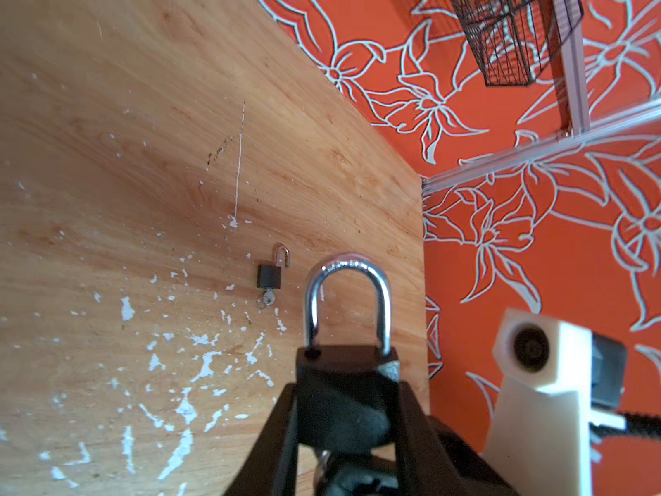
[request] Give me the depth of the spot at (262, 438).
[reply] 71 millimeters
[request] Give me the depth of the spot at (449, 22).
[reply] 478 millimeters
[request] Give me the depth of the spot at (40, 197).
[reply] 243 millimeters
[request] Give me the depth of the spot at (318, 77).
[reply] 549 millimeters
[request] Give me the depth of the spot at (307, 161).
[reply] 486 millimeters
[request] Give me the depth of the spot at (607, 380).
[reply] 120 millimeters
